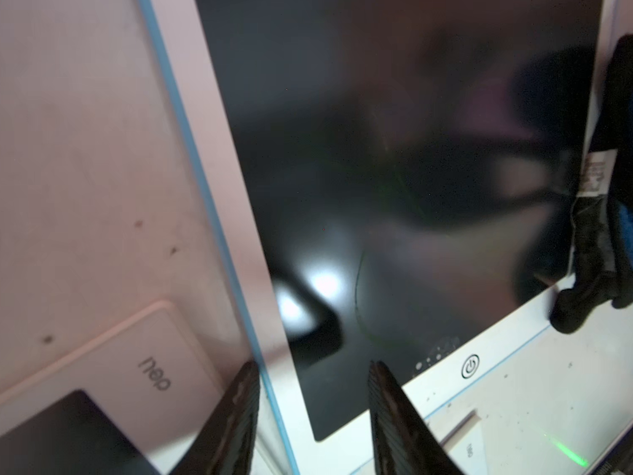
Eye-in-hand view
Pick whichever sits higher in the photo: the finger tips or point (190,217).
point (190,217)
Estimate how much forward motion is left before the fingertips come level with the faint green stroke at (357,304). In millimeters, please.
17
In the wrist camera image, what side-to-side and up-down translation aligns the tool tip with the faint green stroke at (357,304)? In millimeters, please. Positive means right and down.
(+17, -15)
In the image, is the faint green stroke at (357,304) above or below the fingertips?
above
